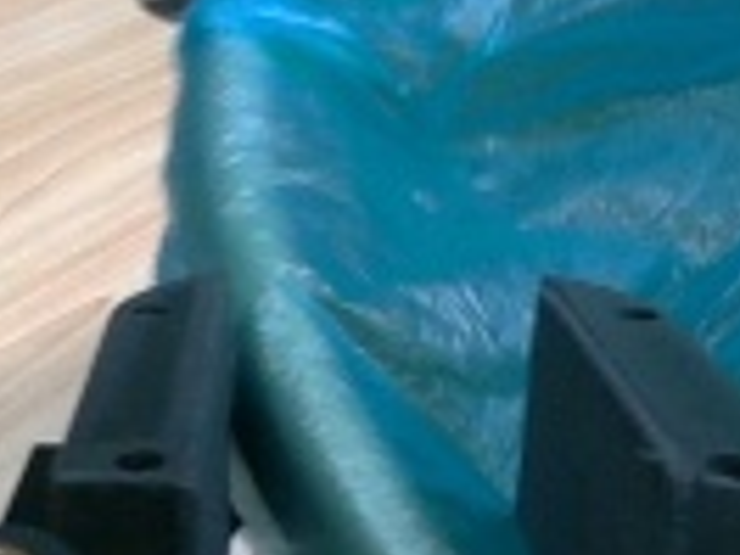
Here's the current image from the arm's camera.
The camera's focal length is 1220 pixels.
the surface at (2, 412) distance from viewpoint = 33.0 cm
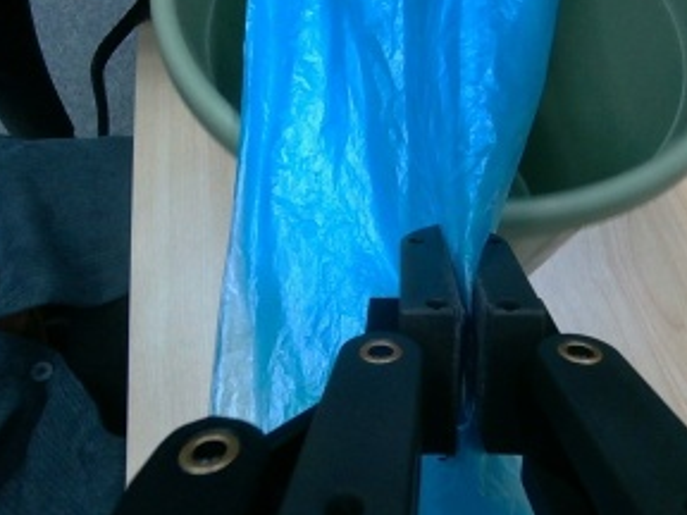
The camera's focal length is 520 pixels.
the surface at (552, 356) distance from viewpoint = 6.8 cm
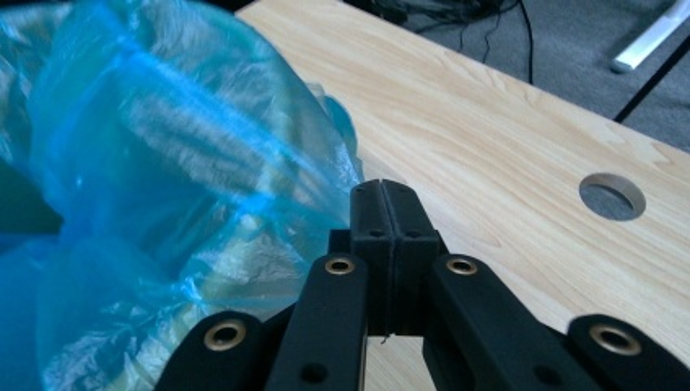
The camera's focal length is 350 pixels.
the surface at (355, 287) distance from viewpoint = 6.7 cm
